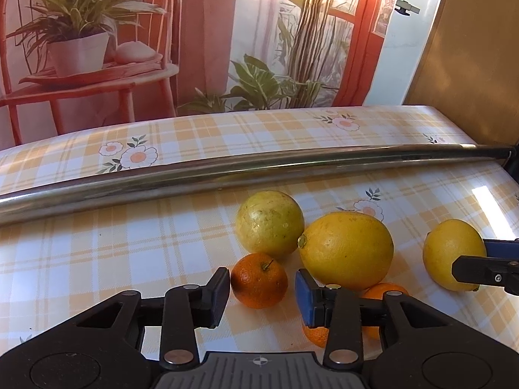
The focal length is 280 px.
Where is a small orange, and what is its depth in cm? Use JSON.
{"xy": [259, 281], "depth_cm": 14.4}
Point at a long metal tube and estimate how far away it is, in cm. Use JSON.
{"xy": [228, 174], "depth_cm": 22.6}
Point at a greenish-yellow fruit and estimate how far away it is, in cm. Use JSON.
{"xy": [269, 223], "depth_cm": 17.8}
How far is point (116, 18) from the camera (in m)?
0.40
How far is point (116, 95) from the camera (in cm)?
51.9
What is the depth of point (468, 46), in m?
0.40
